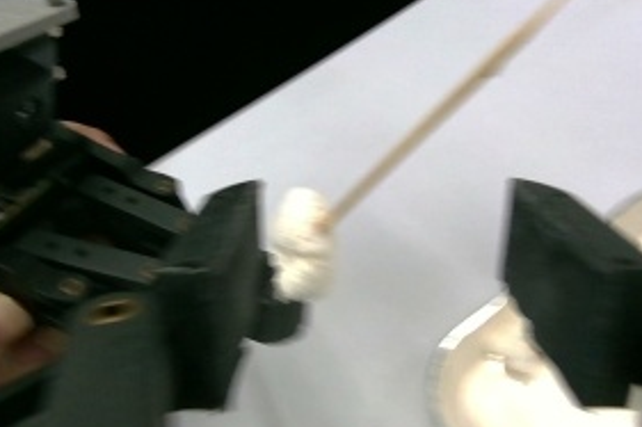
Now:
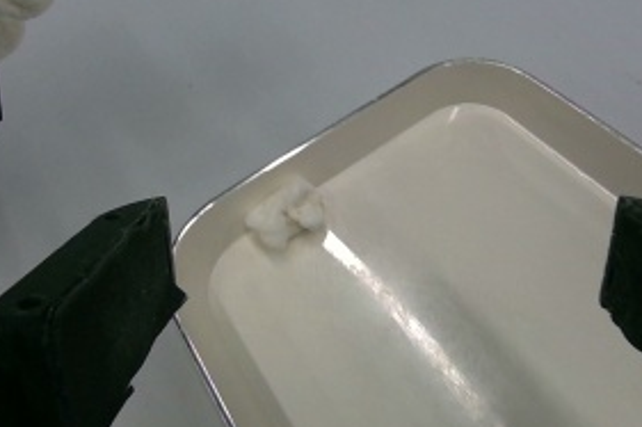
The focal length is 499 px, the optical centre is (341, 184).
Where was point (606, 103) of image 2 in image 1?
out of view
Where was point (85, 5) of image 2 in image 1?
[309, 162]
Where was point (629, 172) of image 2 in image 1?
out of view
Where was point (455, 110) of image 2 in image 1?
out of view
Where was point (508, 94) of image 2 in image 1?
out of view
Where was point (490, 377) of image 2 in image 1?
out of view
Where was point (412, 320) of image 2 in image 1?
out of view
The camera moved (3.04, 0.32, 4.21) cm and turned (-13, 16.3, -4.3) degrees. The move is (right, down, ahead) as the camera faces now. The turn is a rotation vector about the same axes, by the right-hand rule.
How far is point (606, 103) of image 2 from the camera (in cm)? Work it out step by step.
Same point in image 1: out of view, so can't triangulate
Estimated depth ≈ 19.6 cm
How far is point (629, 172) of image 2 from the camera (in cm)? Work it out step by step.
Same point in image 1: out of view, so can't triangulate
Estimated depth ≈ 16.3 cm
